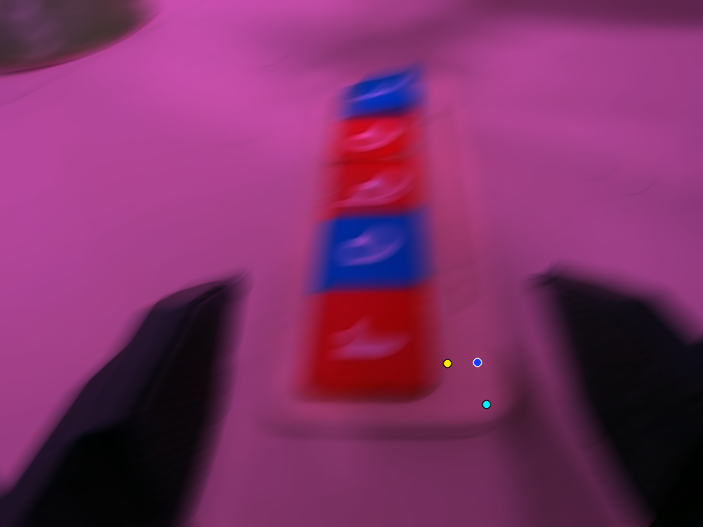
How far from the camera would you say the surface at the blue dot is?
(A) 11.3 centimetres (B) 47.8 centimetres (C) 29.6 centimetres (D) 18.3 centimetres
A
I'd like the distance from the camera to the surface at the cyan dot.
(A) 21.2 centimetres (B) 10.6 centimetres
B
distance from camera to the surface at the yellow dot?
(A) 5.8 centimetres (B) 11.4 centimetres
B
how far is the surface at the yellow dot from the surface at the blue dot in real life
0.8 centimetres
